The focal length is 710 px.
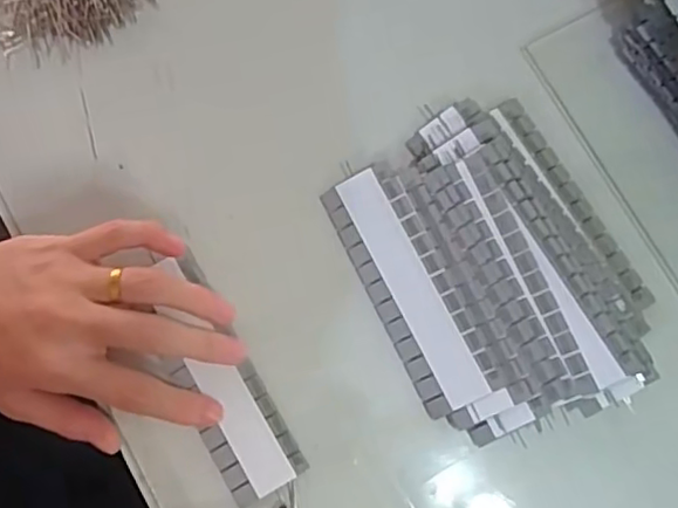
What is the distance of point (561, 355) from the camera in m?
0.34

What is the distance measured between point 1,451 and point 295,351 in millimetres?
231

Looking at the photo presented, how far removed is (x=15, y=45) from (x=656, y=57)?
0.34 meters

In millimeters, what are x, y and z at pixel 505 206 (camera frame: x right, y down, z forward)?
(80, -23, 348)

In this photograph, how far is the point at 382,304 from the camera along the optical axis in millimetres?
357

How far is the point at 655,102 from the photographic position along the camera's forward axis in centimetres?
38.3

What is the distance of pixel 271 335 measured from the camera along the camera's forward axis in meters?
0.36

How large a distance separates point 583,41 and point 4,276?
319mm

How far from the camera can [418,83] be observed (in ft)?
1.24

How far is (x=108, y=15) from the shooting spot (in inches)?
14.88

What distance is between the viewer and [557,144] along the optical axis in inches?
14.82

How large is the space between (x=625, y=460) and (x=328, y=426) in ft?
0.47

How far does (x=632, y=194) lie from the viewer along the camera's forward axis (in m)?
0.38

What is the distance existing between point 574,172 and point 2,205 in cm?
29.9

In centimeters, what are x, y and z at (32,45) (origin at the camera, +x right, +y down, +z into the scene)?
(-16.6, -11.3, 37.5)

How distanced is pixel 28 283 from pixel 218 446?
0.12m

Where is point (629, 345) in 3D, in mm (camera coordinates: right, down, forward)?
(135, 43, 337)

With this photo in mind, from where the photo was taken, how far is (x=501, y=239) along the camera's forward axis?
34.8cm

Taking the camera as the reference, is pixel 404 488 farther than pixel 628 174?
No
